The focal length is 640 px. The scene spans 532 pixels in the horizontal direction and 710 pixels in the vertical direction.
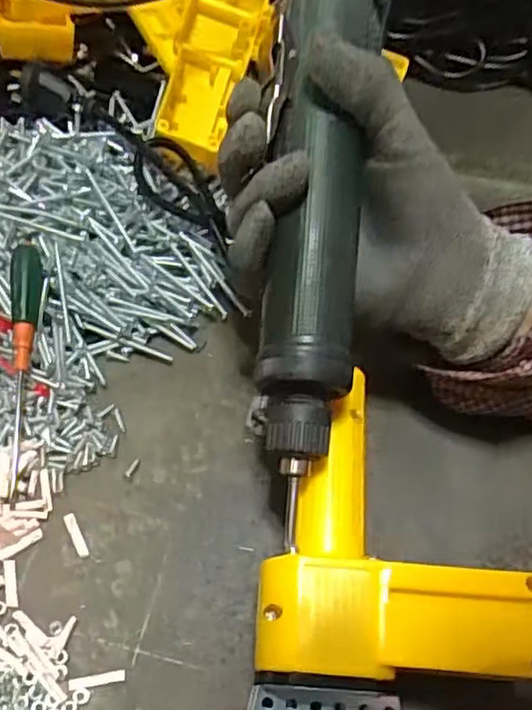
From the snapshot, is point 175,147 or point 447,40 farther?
point 447,40

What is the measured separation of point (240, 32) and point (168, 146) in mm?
96

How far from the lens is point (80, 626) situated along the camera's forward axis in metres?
0.28

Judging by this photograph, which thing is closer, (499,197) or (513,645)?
(513,645)

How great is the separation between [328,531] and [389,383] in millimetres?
122

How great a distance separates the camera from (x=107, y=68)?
0.48 metres

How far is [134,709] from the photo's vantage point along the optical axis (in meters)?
0.26

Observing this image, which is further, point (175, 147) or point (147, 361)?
point (175, 147)

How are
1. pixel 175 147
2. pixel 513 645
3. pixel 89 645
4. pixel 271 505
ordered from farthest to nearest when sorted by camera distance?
pixel 175 147, pixel 271 505, pixel 89 645, pixel 513 645

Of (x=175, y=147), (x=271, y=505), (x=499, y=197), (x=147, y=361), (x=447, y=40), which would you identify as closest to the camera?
(x=271, y=505)

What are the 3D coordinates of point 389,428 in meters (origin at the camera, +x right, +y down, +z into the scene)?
(0.068, 0.044, 0.360)

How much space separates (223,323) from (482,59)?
0.30 metres

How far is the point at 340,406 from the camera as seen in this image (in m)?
0.30

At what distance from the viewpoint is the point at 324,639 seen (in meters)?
0.24

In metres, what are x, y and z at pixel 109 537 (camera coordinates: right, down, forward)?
(-0.081, 0.095, 0.311)

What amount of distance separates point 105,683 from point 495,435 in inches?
9.69

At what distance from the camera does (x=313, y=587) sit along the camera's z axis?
0.822 feet

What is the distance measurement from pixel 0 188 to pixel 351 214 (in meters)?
0.22

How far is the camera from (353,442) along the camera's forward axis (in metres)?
0.30

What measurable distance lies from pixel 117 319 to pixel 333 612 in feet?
0.70

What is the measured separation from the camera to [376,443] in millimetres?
354

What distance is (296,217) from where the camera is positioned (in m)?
0.29

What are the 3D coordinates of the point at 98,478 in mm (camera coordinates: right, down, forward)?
(-90, 67, 329)
